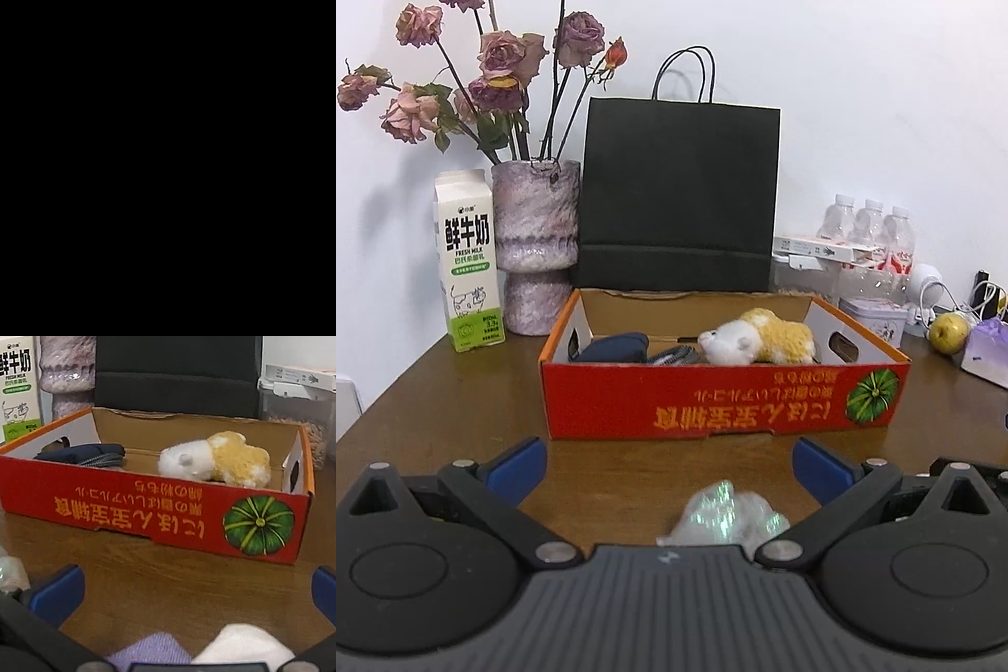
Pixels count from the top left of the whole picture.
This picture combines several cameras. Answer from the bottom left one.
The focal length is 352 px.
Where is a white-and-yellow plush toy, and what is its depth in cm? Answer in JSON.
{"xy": [215, 462], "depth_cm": 42.1}
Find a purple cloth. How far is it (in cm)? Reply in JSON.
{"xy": [149, 650], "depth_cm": 20.0}
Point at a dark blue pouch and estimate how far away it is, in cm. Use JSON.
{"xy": [78, 453], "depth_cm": 38.4}
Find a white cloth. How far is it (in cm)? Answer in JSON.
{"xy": [243, 643], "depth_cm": 19.8}
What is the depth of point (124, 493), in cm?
30.2
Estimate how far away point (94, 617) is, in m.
0.23
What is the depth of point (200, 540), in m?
0.30
